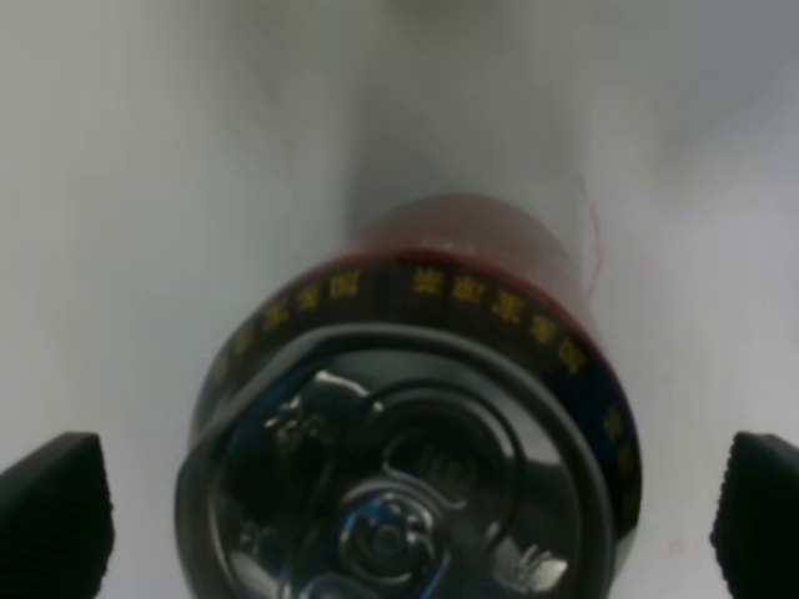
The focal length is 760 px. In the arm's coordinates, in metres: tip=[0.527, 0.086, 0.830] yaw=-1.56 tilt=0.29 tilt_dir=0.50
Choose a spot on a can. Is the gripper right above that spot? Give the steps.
Can: at (412, 413)
Going straight down, the gripper lands at: (417, 489)
Offset right in the image ≈ 0.001 m
Offset up in the image ≈ 0.020 m
Image right, in the arm's axes = (cos(yaw), sin(yaw)) = (cos(-1.56), sin(-1.56)) = (0.011, -1.000)
Image up, in the arm's axes = (-sin(yaw), cos(yaw)) = (1.000, 0.011)
Move = offset right × image right + offset up × image up = 0.001 × (0.011, -1.000) + 0.020 × (1.000, 0.011) = (0.020, -0.001) m
New position = tip + move = (0.527, 0.086) + (0.020, -0.001) = (0.547, 0.085) m
Length of the move = √(0.020² + (-0.001)²) = 0.02002 m
Lined up (within 0.02 m)? 0.02002 ≥ 0.02, so no
